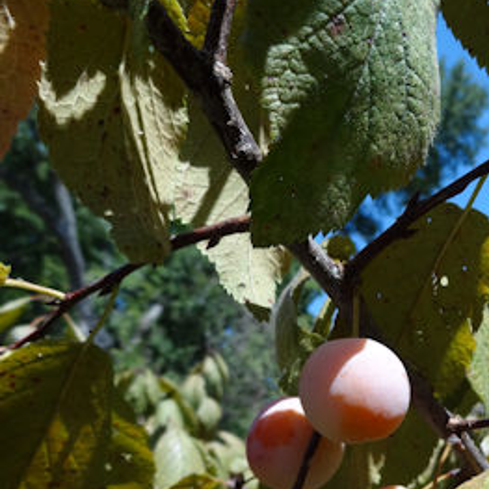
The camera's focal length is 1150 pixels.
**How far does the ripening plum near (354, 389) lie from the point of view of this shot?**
I'd estimate 0.265 meters.

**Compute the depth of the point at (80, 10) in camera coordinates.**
0.296 meters from the camera.

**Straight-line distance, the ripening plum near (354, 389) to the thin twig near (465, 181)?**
My estimate is 0.059 meters.

